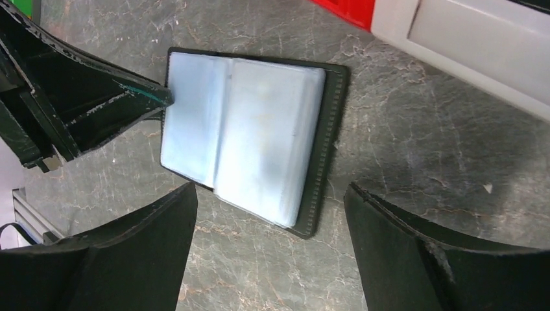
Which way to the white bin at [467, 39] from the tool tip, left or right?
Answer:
Right
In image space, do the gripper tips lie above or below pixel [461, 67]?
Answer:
Below
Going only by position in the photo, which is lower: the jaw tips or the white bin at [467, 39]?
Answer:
The jaw tips
